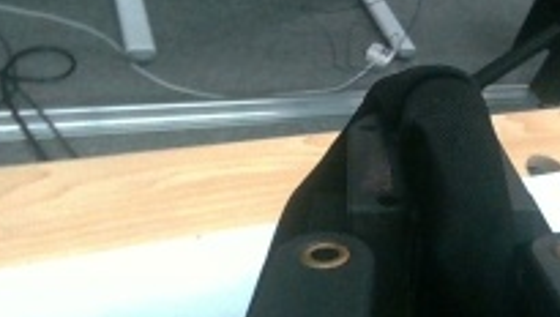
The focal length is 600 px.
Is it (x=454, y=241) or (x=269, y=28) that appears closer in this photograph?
(x=454, y=241)

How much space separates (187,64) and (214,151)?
104.9 cm

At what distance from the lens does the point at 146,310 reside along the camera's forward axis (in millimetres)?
361

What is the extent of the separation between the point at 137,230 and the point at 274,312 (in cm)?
37.1

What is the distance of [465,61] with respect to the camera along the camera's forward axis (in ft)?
5.760

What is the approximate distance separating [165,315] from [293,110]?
1101mm

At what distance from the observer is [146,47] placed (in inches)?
57.50

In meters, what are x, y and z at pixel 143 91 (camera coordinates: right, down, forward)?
(-0.306, -0.154, 1.404)

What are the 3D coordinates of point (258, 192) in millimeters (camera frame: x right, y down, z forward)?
(-15, 26, 466)

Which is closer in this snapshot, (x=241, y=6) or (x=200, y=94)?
(x=200, y=94)

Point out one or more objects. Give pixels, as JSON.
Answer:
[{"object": "black garment", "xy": [438, 107]}]

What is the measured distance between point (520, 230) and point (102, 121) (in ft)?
4.252

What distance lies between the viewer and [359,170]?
0.095 metres

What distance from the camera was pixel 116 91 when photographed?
4.546 ft

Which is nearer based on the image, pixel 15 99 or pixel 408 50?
pixel 15 99

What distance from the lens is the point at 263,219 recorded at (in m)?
0.449

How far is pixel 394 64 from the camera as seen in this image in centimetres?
165.5

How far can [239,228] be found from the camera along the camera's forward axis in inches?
17.31
